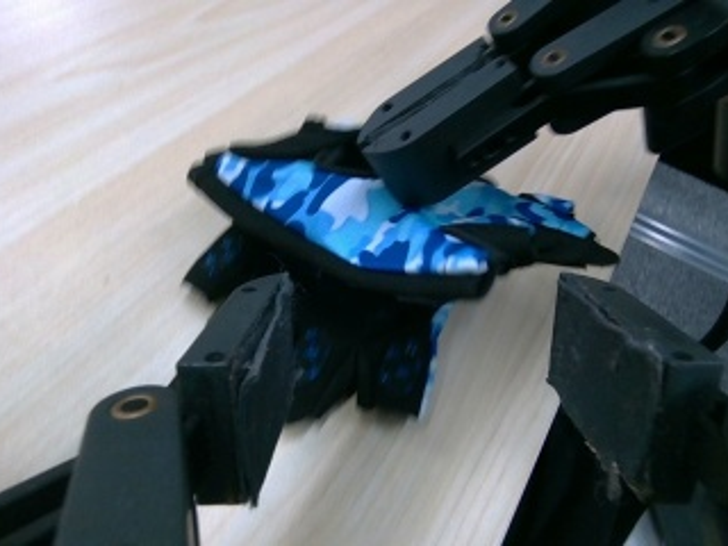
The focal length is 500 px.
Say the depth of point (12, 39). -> 25cm.
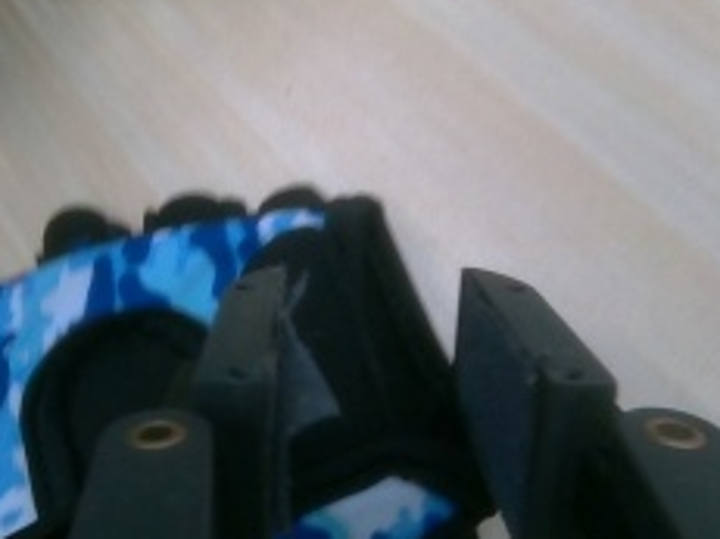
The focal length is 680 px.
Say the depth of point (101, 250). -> 13cm.
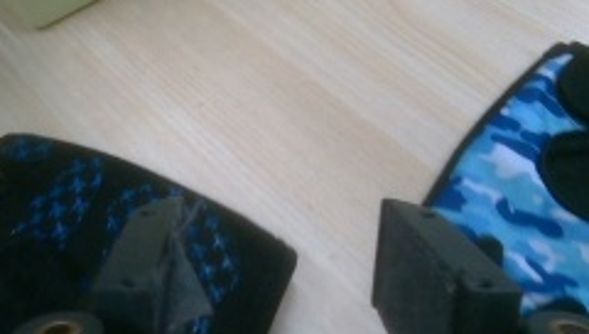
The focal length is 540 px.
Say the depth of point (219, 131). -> 19cm.
